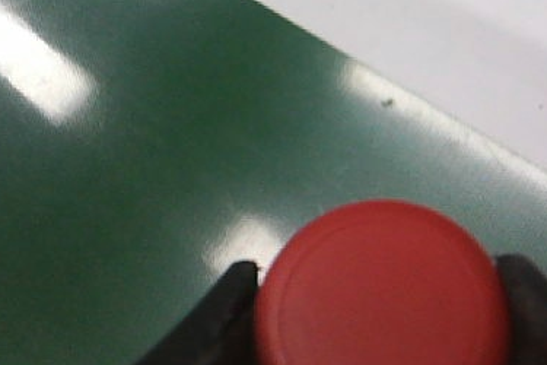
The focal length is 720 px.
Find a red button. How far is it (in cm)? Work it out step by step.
Position in the image: (382, 330)
Opposite edges: (255, 333), (508, 333)
Apparent span = 508 − 255 = 253 px
Actual span ≈ 3.3 cm
Distance from the camera = focal length × actual span ÷ apparent span = 720 × 3.3 ÷ 253 = 9.4 cm
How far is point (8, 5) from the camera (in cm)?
26.6
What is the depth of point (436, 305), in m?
0.10
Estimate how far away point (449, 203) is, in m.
0.20
